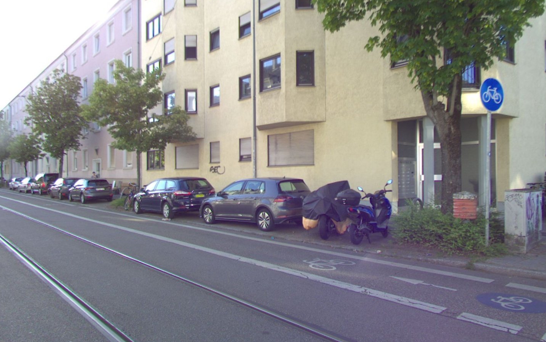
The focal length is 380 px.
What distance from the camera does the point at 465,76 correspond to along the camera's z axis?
7519 millimetres

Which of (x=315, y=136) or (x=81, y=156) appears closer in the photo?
(x=315, y=136)

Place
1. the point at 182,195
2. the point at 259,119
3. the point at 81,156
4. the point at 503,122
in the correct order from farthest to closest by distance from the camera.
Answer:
the point at 81,156 → the point at 259,119 → the point at 182,195 → the point at 503,122

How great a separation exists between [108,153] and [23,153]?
1536 cm

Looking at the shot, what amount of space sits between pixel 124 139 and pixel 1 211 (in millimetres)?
6463

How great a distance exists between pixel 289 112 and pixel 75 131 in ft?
72.1

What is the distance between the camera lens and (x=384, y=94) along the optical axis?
11.5 metres

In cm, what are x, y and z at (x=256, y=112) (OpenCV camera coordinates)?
(-70, -244, 1627)

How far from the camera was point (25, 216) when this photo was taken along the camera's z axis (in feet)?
48.7

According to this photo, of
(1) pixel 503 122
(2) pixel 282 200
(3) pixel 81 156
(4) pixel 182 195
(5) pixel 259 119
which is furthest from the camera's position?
(3) pixel 81 156

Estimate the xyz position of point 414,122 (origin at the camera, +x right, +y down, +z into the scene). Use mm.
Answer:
(4676, -1554, 12728)

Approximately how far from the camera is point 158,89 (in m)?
19.6

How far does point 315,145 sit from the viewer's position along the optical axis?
1383 cm

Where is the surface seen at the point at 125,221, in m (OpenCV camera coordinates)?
(-5.32, 1.75, 13.60)

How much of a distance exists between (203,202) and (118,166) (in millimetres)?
18128

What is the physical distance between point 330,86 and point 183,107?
29.4 feet

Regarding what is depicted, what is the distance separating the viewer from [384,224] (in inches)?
349

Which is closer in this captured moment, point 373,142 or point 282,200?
point 282,200

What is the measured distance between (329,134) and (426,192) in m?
3.77

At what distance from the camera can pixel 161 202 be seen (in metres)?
14.1

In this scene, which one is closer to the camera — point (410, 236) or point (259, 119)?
point (410, 236)

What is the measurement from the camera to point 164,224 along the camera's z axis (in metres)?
12.6

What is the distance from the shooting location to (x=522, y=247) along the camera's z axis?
6.67 meters
